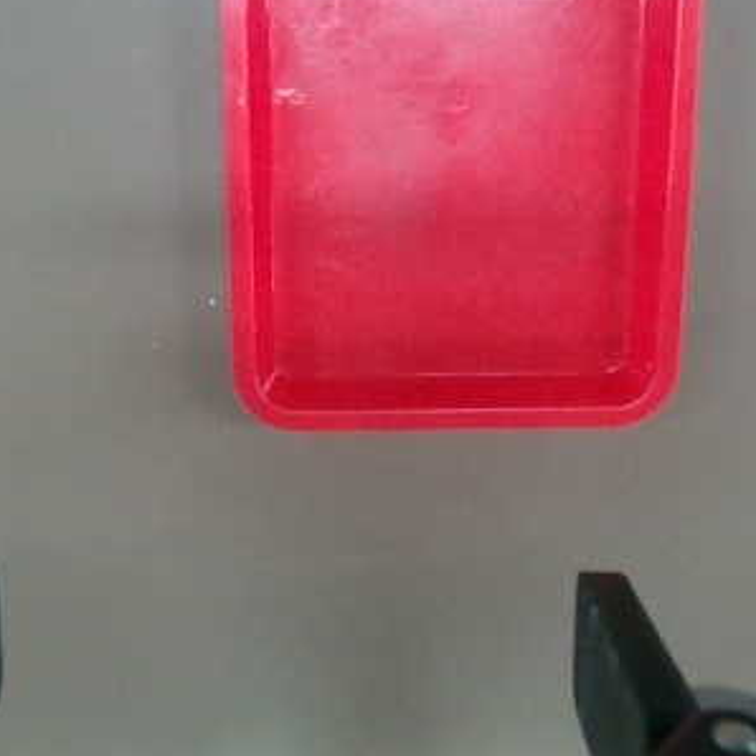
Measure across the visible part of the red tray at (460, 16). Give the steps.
Real span ≈ 26.4 cm
Edges: (227, 136), (691, 136)
Span in pixels = 691 − 227 = 464 px
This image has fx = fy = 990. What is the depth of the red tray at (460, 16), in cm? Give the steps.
Distance from the camera = focal length × real span / span in pixels = 990 × 26.4 / 464 = 56.3 cm
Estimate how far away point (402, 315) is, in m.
0.60
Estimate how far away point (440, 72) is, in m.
0.57
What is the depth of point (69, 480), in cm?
61.8
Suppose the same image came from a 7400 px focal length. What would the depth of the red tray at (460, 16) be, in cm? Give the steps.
Distance from the camera = focal length × real span / span in pixels = 7400 × 26.4 / 464 = 421.0 cm
